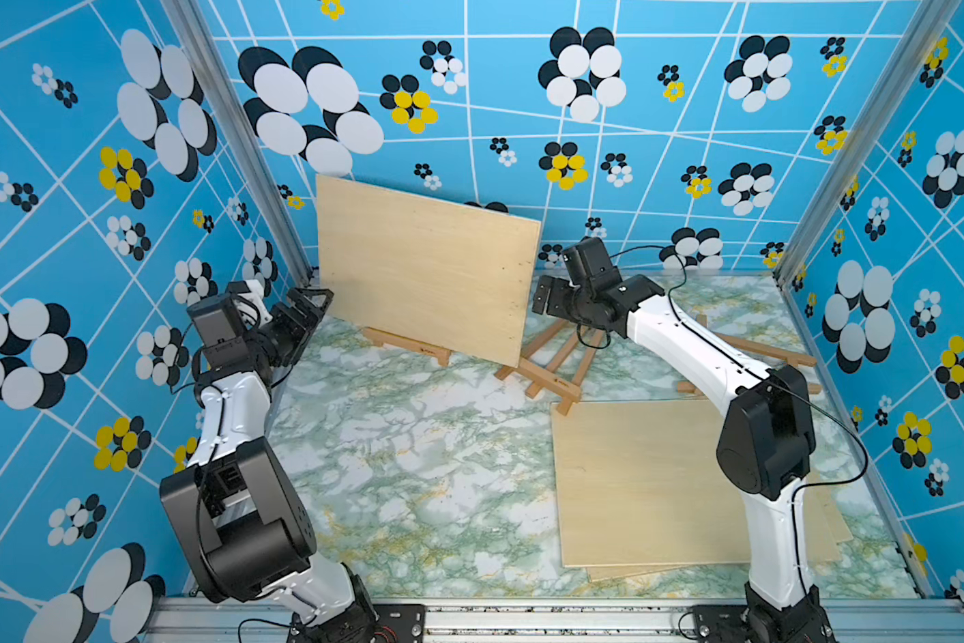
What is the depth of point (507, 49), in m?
0.88
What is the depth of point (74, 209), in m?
0.63
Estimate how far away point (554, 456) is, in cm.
91.8
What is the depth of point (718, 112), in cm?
95.9
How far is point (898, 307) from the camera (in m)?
0.92
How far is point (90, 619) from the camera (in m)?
0.66
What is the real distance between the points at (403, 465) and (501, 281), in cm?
38.5
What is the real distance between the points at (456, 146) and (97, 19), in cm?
55.9
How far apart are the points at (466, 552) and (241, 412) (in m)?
0.46
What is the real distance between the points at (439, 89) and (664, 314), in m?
0.60
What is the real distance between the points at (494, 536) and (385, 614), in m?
0.20
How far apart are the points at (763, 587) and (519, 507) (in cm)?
38.8
